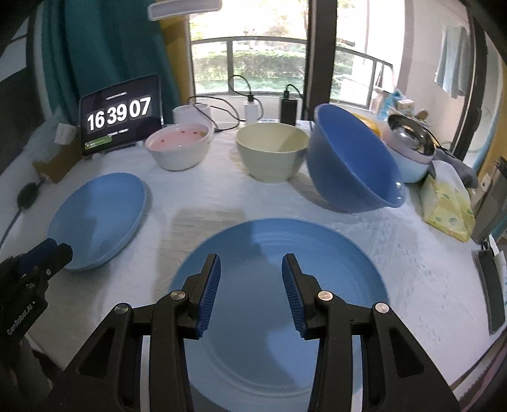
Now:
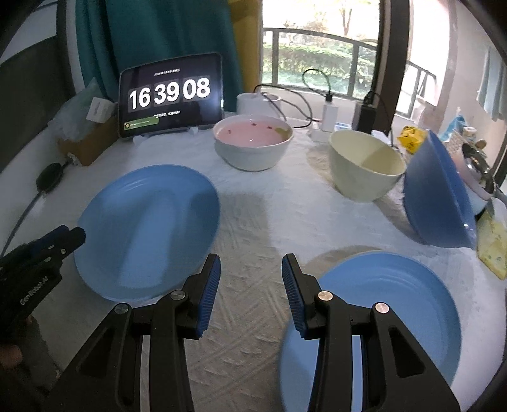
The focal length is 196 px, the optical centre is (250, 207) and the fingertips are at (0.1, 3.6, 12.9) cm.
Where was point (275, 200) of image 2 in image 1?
[193, 191]
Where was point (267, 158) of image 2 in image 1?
[186, 157]
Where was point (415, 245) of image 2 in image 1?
[331, 214]
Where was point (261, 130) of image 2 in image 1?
[189, 135]
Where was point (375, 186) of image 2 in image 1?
[278, 165]
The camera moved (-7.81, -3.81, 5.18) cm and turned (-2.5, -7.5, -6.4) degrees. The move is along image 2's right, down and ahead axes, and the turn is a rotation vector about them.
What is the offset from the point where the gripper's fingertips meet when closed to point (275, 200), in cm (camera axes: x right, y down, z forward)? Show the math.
Same point in image 1: (193, 191)
Lens distortion: small
Corrected for the turn = (193, 191) rotated by (2.5, 7.5, 6.4) degrees = (222, 178)
Parallax in x = 222 − 275 = -53 px
Pixels from centre = 222 − 250 = -28 px
Depth = (focal length × move right − pixels from centre × move ahead) ÷ parallax = (196 × (-7.81) − (-28) × 5.18) ÷ (-53) = (-1530.76 − (-145.04)) ÷ (-53) = -1385.72 ÷ (-53) = 26.1 cm
Right of the camera = (x − centre x) × depth ÷ focal length = (275 − 250) × 26.1 ÷ 196 = 3.3 cm
Down from the camera = (y − centre y) × depth ÷ focal length = (200 − 207) × 26.1 ÷ 196 = -0.9 cm
Offset = (right, down, depth) − fingertips = (3.3, -0.9, 26.1) − (0.1, 3.6, 12.9) = (3.2, -4.5, 13.2) cm
Would closing now pinch that exact spot? no
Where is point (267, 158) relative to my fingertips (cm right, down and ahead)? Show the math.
Same point in image 1: (186, 157)
Lens distortion: too large to triangulate
Estimated depth ≈ 25.9 cm
Right of the camera = (x − centre x) × depth ÷ focal length = (267 − 250) × 25.9 ÷ 196 = 2.2 cm
Down from the camera = (y − centre y) × depth ÷ focal length = (158 − 207) × 25.9 ÷ 196 = -6.5 cm
Offset = (right, down, depth) − fingertips = (2.2, -6.5, 25.9) − (0.1, 3.6, 12.9) = (2.1, -10.1, 13.0) cm
Would closing now pinch that exact spot? no
